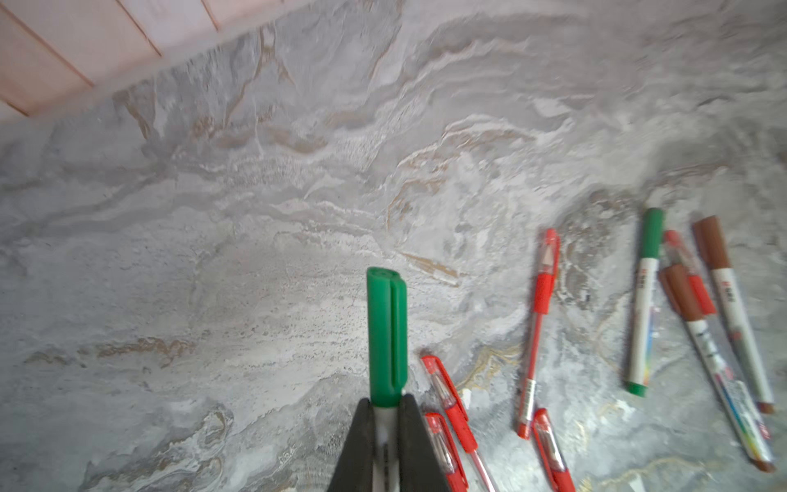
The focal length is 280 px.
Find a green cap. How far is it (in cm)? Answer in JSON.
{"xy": [386, 289], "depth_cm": 7.7}
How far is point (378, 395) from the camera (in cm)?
8.0
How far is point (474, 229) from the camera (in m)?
0.23
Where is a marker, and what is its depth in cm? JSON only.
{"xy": [654, 216], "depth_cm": 22.5}
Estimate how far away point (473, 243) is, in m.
0.23
